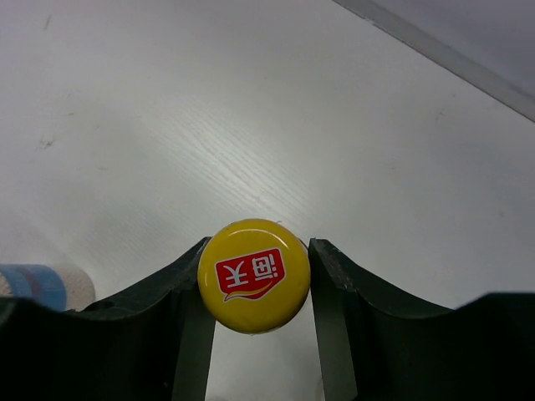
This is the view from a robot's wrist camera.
Let's figure out how wide the yellow cap is. Answer in a sentence.
Answer:
To grasp the yellow cap, the gripper must open about 3.3 cm.
From where this photo was taken, how far away is the yellow cap? Answer in a sentence.
Answer:
In camera coordinates, the yellow cap has a depth of 9.6 cm.
